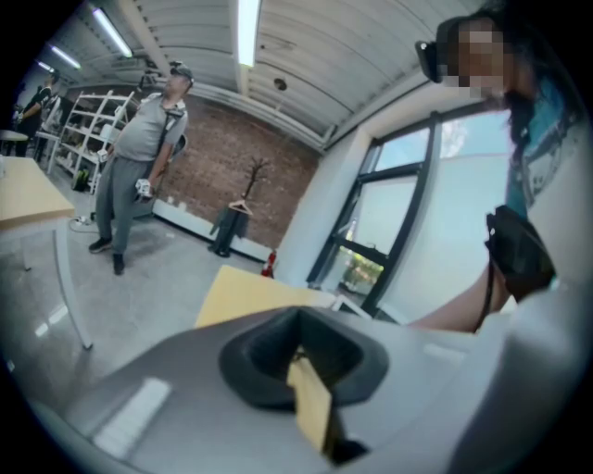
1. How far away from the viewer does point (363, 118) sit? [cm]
149
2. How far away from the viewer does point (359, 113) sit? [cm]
142
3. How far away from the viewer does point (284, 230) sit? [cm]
276
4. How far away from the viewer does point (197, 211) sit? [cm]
224
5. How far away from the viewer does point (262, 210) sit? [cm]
257
